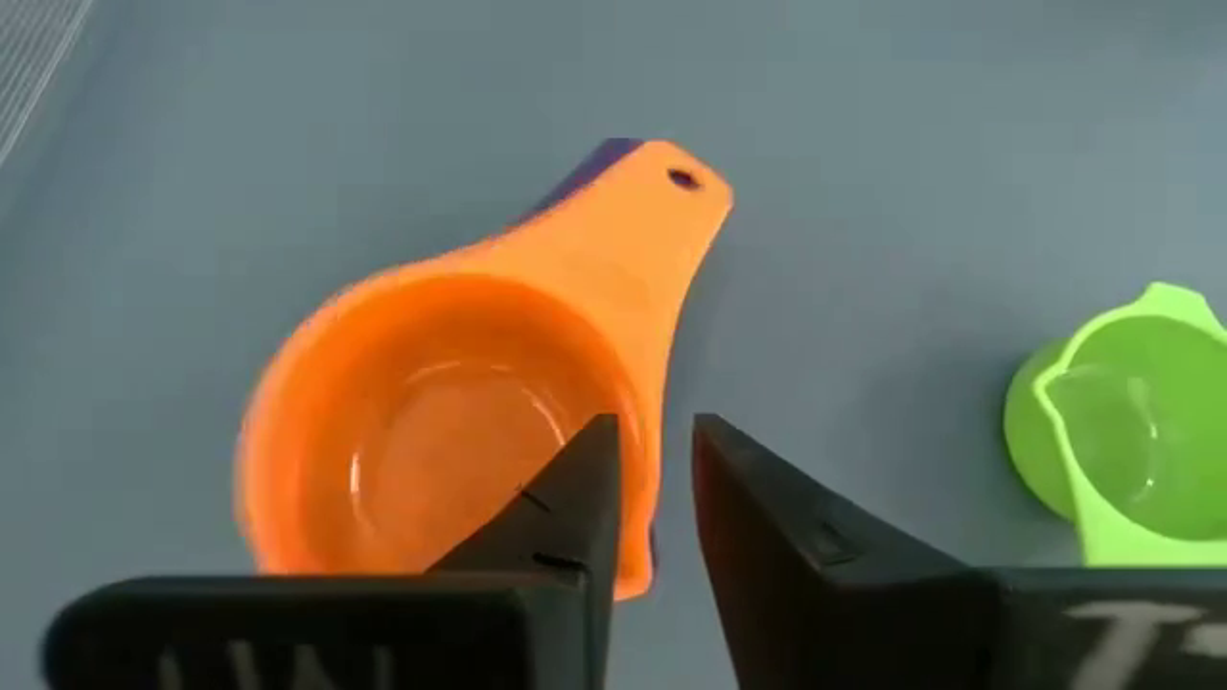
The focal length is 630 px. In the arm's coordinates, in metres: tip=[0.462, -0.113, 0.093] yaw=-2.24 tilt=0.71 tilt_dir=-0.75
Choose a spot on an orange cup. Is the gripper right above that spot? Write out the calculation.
Orange cup: at (453, 365)
Where the gripper would land: (654, 462)
Error right in the picture: about -0.045 m
Error up in the picture: about 0.024 m
Picture right, in the arm's axes = (cos(yaw), sin(yaw)) = (cos(-2.24), sin(-2.24)) = (-0.620, -0.784)
Picture up, in the arm's axes = (-sin(yaw), cos(yaw)) = (0.784, -0.620)
Move = error right * picture right + error up * picture up = -0.045 * (-0.620, -0.784) + 0.024 * (0.784, -0.620) = (0.047, 0.020) m
New position = tip + move = (0.462, -0.113) + (0.047, 0.020) = (0.509, -0.093) m
Distance to move = sqrt(0.047^2 + 0.020^2) = 0.051 m
Lined up (within 0.02 m)? 0.051 >= 0.02, so no
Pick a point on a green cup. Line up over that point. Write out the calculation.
Green cup: at (1118, 393)
Where the gripper would land: (654, 462)
Error right in the picture: about 0.151 m
Error up in the picture: about 0.029 m
Picture right, in the arm's axes = (cos(yaw), sin(yaw)) = (cos(-2.24), sin(-2.24)) = (-0.620, -0.784)
Picture up, in the arm's axes = (-sin(yaw), cos(yaw)) = (0.784, -0.620)
Move = error right * picture right + error up * picture up = 0.151 * (-0.620, -0.784) + 0.029 * (0.784, -0.620) = (-0.071, -0.136) m
New position = tip + move = (0.462, -0.113) + (-0.071, -0.136) = (0.391, -0.249) m
Distance to move = sqrt((-0.071)^2 + (-0.136)^2) = 0.153 m
Lined up already (within 0.02 m)? 0.153 >= 0.02, so no
